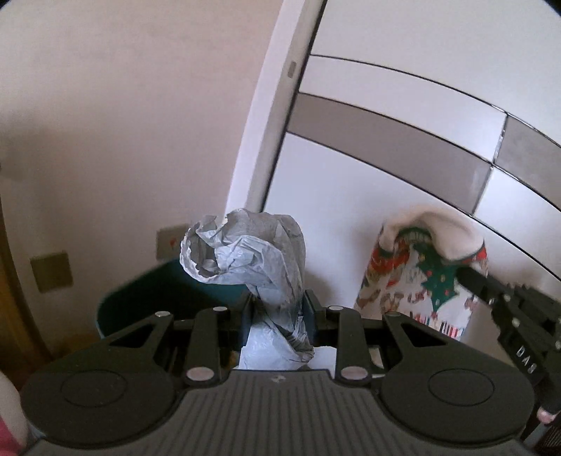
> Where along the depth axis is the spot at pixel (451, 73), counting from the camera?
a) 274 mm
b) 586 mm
a)
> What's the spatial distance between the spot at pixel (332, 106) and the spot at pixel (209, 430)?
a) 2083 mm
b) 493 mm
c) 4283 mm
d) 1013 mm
b)
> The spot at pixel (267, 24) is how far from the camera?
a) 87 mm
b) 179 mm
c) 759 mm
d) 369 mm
d)
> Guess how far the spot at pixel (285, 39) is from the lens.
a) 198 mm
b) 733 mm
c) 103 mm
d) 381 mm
d)
